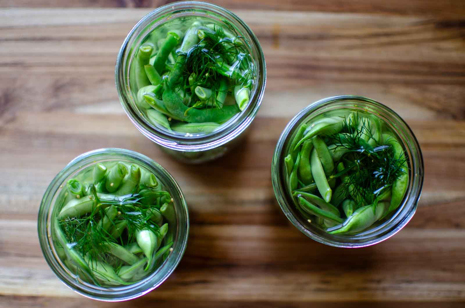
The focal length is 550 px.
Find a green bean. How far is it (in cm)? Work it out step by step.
Position in the image: (402, 178)
Edges: (391, 134), (398, 206)
Span in pixels = sqrt((398 - 391)^2 + (206 - 134)^2) = 72 px
Actual span ≈ 3.9 cm
Distance = focal length * actual span / span in pixels = 550 * 3.9 / 72 = 29.8 cm
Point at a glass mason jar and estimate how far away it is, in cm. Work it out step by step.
Position in the image: (410, 157)
Edges: (297, 113), (402, 226)
Span in pixels = sqrt((402 - 297)^2 + (226 - 113)^2) = 154 px
Actual span ≈ 8.4 cm
Distance = focal length * actual span / span in pixels = 550 * 8.4 / 154 = 30.0 cm
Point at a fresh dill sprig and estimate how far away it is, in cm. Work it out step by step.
Position in the image: (98, 236)
Edges: (69, 244), (168, 193)
Span in pixels = sqrt((168 - 69)^2 + (244 - 193)^2) = 111 px
Actual span ≈ 5.9 cm
Distance = focal length * actual span / span in pixels = 550 * 5.9 / 111 = 29.2 cm
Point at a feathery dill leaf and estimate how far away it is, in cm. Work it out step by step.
Position in the image: (366, 162)
Edges: (349, 118), (375, 204)
Span in pixels = sqrt((375 - 349)^2 + (204 - 118)^2) = 90 px
Actual span ≈ 4.8 cm
Distance = focal length * actual span / span in pixels = 550 * 4.8 / 90 = 29.3 cm
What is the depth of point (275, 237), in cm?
34.8
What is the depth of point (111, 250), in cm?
29.3
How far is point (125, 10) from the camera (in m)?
0.348
